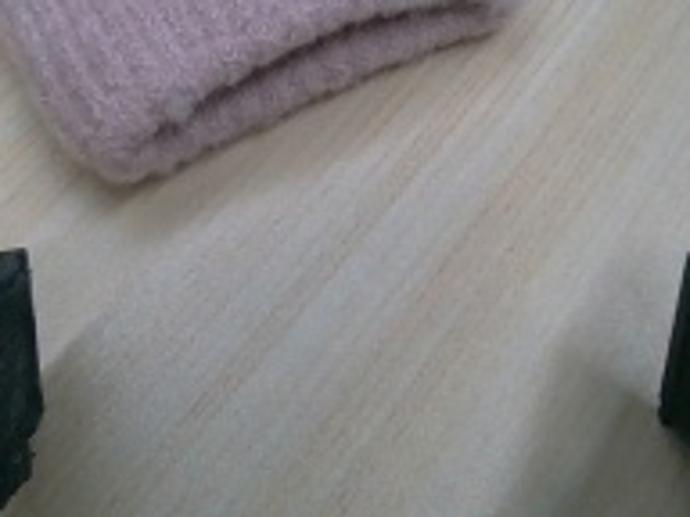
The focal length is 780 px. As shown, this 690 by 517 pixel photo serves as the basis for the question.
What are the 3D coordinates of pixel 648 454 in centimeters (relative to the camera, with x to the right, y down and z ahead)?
(3.9, 2.5, 10.5)

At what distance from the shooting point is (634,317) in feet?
0.373

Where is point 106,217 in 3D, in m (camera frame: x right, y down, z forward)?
(-0.036, -0.006, 0.114)

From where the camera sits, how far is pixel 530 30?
137 millimetres

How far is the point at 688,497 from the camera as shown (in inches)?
4.05

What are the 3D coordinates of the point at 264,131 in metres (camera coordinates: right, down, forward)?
(-0.013, -0.020, 0.123)

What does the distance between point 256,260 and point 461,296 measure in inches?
1.17

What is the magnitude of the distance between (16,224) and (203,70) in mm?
37

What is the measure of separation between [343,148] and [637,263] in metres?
0.047

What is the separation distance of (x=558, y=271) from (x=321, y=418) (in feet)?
0.135

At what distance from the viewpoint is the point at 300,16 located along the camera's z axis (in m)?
0.108

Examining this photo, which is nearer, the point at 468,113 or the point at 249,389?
the point at 249,389

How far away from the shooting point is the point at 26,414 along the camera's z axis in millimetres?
85

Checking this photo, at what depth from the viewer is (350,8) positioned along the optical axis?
11.1 centimetres

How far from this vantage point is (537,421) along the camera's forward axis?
0.106m

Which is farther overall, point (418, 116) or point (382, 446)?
point (418, 116)

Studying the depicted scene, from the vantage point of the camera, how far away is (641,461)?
0.343ft

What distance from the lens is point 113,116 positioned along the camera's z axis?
0.106m

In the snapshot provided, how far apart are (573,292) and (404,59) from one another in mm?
47

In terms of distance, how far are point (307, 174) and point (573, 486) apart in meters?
0.057

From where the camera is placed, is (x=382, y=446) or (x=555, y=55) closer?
(x=382, y=446)
